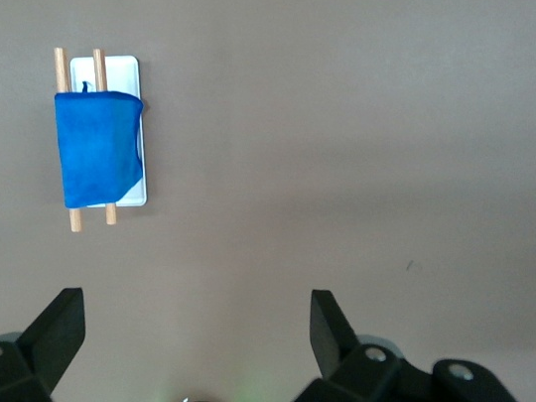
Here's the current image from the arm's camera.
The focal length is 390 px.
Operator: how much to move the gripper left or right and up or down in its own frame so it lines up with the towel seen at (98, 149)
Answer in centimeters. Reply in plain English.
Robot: To line the gripper up with the towel seen at (98, 149) in its own frame, it should move 15.6 cm left and 5.6 cm up.
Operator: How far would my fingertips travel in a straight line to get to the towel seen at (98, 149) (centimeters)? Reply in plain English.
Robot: The Euclidean distance from the gripper fingertips to the towel seen at (98, 149) is 39.8 cm.
